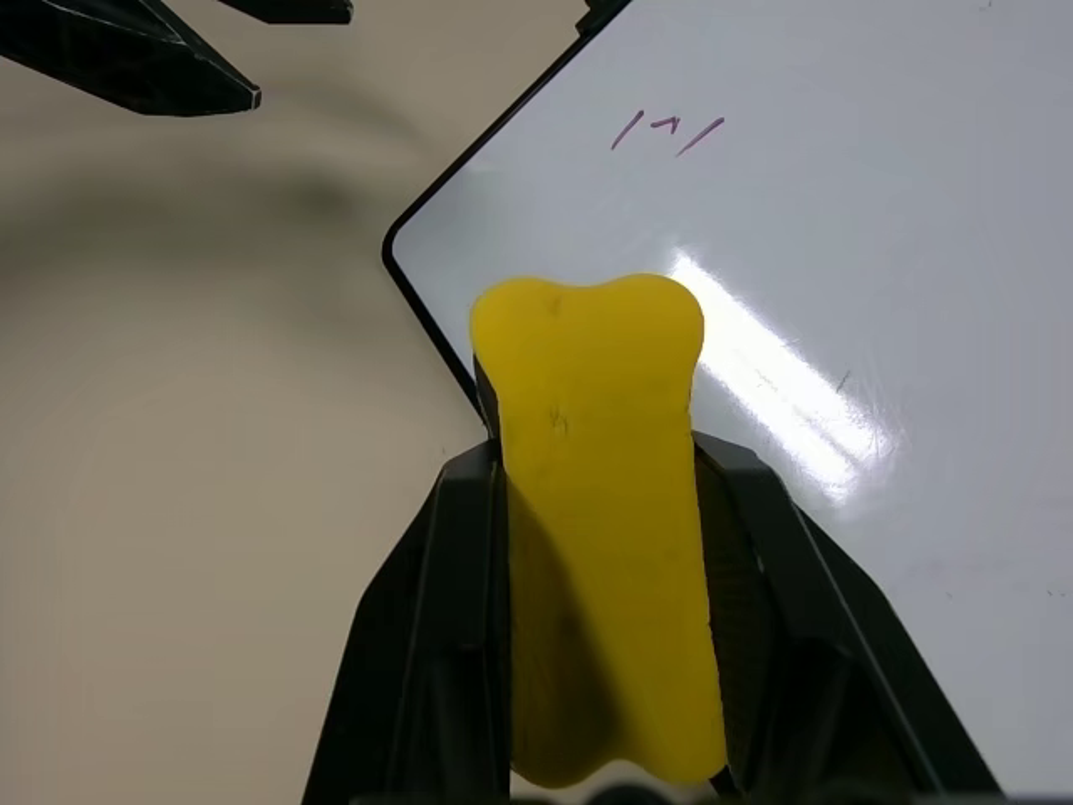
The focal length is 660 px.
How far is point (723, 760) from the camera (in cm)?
7.6
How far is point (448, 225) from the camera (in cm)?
23.2
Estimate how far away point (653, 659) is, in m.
0.078
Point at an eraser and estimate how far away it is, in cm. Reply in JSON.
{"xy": [602, 555], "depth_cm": 8.1}
